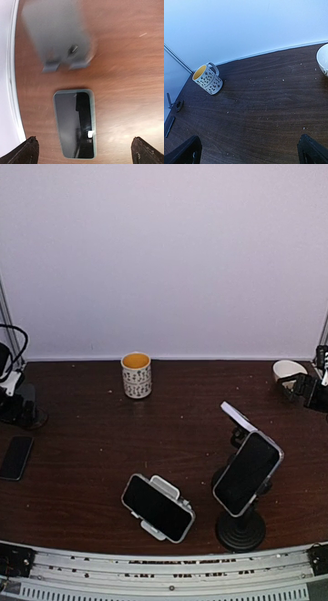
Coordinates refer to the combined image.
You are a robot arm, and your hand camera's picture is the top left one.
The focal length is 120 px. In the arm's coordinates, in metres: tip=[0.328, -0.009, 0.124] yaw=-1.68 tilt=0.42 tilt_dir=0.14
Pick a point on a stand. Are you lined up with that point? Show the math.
Stand: at (57, 38)
Going straight down, the gripper lands at: (91, 113)
Offset right in the image ≈ -0.066 m
Offset up in the image ≈ 0.142 m
Image right, in the arm's axes = (cos(yaw), sin(yaw)) = (cos(-1.68), sin(-1.68)) = (-0.109, -0.994)
Image up, in the arm's axes = (-sin(yaw), cos(yaw)) = (0.994, -0.109)
Move = offset right × image right + offset up × image up = -0.066 × (-0.109, -0.994) + 0.142 × (0.994, -0.109) = (0.148, 0.050) m
Target = tip + move = (0.328, -0.009) + (0.148, 0.050) = (0.476, 0.041) m
Length of the move = √(0.148² + 0.050²) = 0.156 m
Lined up (within 0.02 m)? 0.156 ≥ 0.02, so no
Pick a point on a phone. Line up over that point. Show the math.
Phone: at (74, 124)
Going straight down, the gripper lands at: (91, 113)
Offset right in the image ≈ -0.032 m
Offset up in the image ≈ -0.023 m
Image right, in the arm's axes = (cos(yaw), sin(yaw)) = (cos(-1.68), sin(-1.68)) = (-0.109, -0.994)
Image up, in the arm's axes = (-sin(yaw), cos(yaw)) = (0.994, -0.109)
Move = offset right × image right + offset up × image up = -0.032 × (-0.109, -0.994) + (-0.023) × (0.994, -0.109) = (-0.019, 0.034) m
Target = tip + move = (0.328, -0.009) + (-0.019, 0.034) = (0.309, 0.025) m
Length of the move = √((-0.019)² + 0.034²) = 0.039 m
Already lined up (within 0.02 m)? 0.039 ≥ 0.02, so no
